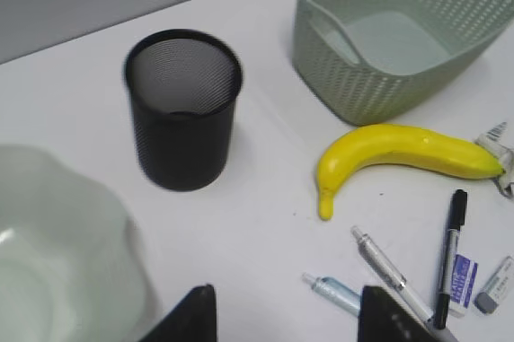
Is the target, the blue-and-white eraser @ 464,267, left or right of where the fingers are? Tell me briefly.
It's right for the blue-and-white eraser @ 464,267.
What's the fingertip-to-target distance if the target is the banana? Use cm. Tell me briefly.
30.7 centimetres in a straight line.
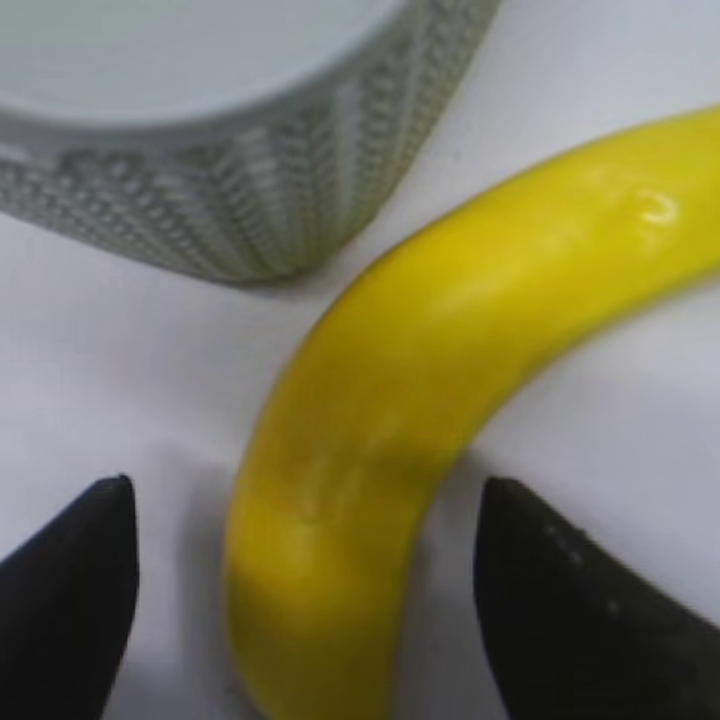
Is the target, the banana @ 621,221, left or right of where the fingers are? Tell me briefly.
It's right for the banana.
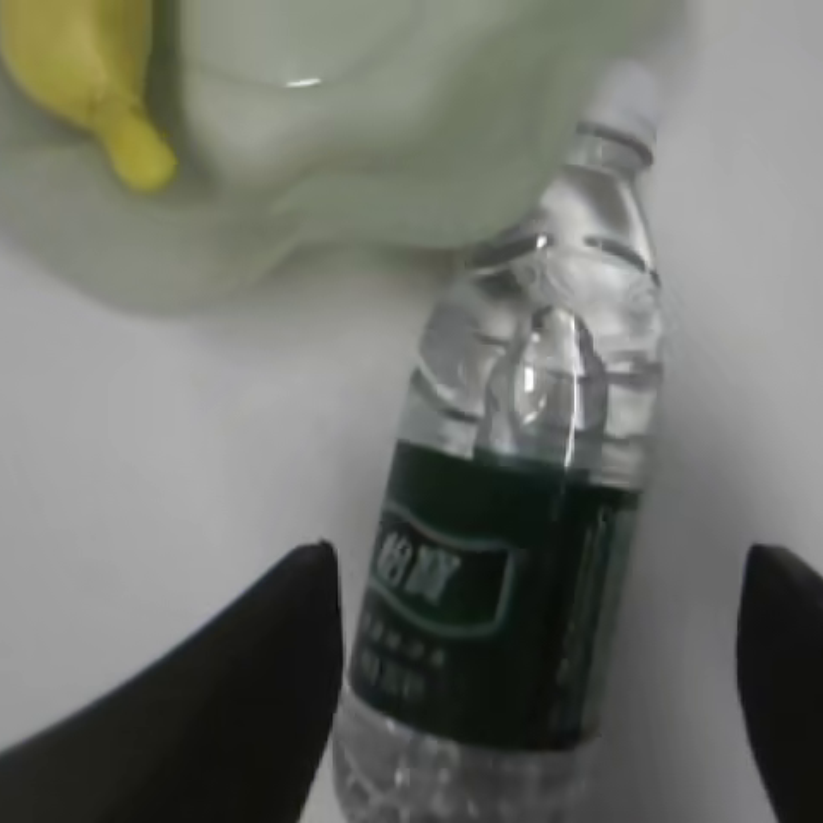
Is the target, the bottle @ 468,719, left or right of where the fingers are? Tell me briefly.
It's left for the bottle @ 468,719.
